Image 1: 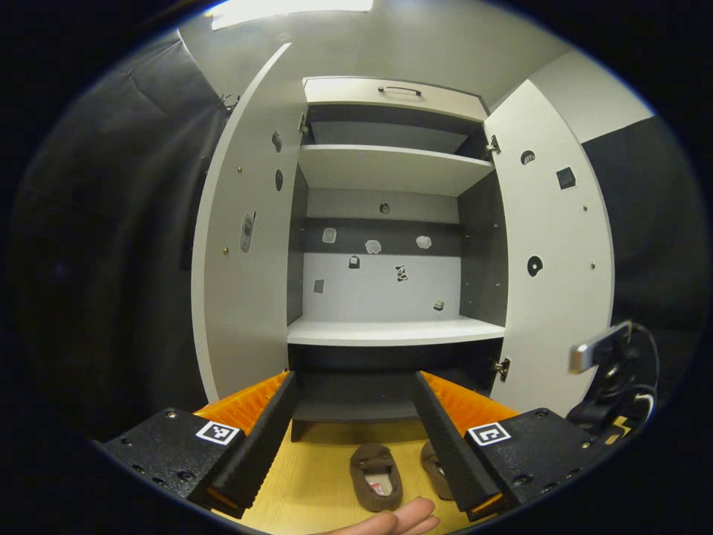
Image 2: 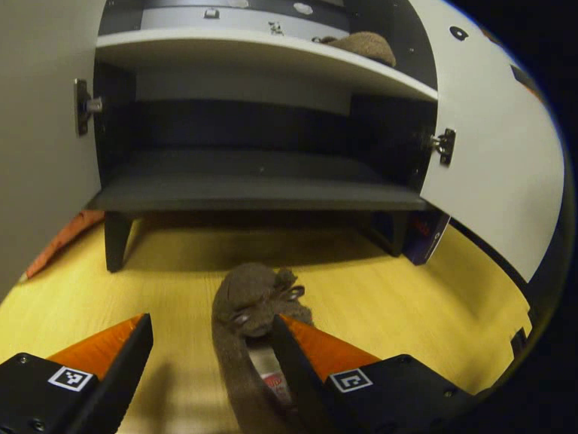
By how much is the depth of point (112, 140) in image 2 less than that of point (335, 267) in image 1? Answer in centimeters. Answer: 47.0 cm.
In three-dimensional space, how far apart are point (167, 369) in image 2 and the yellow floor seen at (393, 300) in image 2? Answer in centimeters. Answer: Approximately 30.8 cm.
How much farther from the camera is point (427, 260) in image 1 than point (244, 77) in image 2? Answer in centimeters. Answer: 31.0 cm.
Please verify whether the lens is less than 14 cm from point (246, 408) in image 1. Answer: Yes.
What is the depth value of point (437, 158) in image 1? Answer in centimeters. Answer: Approximately 48.7 cm.
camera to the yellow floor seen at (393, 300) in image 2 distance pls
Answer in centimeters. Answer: Approximately 31.5 cm.
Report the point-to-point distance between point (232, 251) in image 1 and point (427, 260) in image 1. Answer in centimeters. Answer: Approximately 60.7 cm.
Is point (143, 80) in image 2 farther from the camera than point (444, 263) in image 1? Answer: No.
